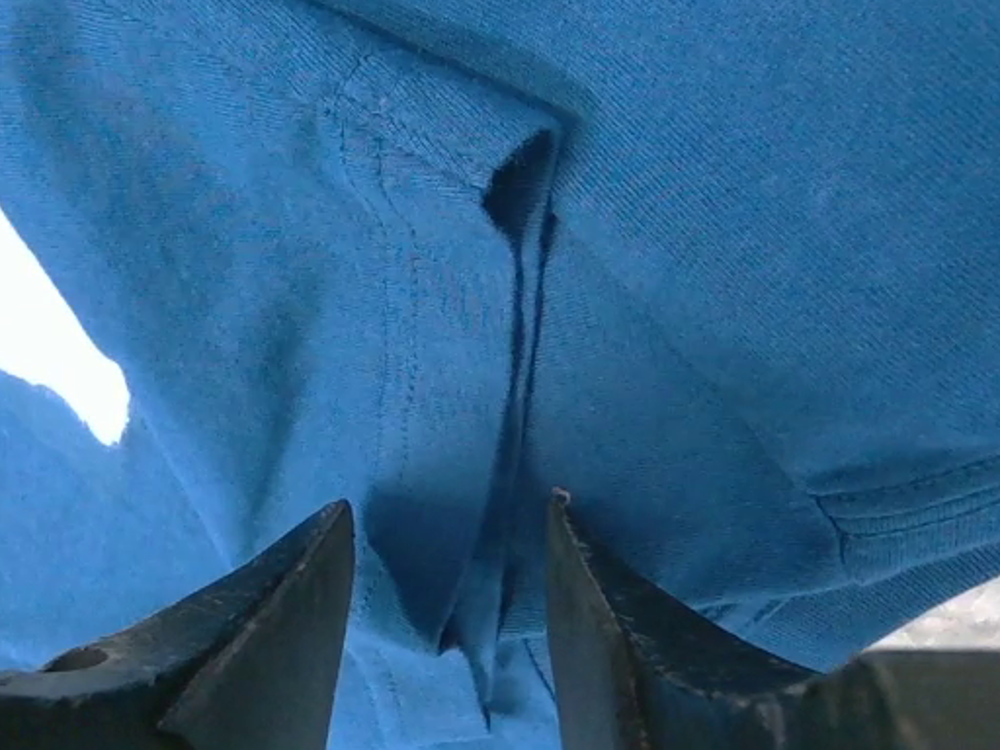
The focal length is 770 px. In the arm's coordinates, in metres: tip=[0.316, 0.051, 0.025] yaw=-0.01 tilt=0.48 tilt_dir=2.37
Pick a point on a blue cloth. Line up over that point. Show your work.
Blue cloth: pixel (698, 245)
Spot straight below the gripper: (444, 520)
Error right in the picture ≈ 0.039 m
Error up in the picture ≈ 0.058 m
Picture right, in the arm's axes = (cos(yaw), sin(yaw)) = (cos(-0.01), sin(-0.01)) = (1.000, -0.010)
Picture up, in the arm's axes = (-sin(yaw), cos(yaw)) = (0.010, 1.000)
Move = error right × picture right + error up × picture up = 0.039 × (1.000, -0.010) + 0.058 × (0.010, 1.000) = (0.040, 0.058) m
New position = tip + move = (0.316, 0.051) + (0.040, 0.058) = (0.356, 0.109) m
Length of the move = √(0.040² + 0.058²) = 0.070 m
Lined up before moving (within 0.02 m)? 0.070 ≥ 0.02, so no
